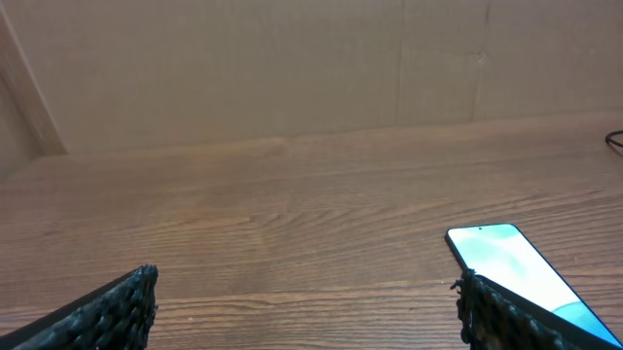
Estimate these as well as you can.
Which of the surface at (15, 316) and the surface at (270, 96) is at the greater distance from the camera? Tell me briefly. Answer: Farther: the surface at (270, 96)
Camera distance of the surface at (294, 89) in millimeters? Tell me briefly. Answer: 578mm, roughly.
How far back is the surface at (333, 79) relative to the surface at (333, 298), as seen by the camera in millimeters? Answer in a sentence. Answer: The surface at (333, 79) is 284mm farther back.
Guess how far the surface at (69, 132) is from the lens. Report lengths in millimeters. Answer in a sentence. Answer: I'd say 609mm.
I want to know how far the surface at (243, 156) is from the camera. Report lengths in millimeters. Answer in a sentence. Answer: It's about 555mm away.
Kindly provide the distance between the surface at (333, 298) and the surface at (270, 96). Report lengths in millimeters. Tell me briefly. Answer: 405mm
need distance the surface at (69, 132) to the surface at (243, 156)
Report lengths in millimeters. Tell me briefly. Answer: About 359mm apart.
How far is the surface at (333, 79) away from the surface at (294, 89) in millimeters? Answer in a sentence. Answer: It comes to 73mm.
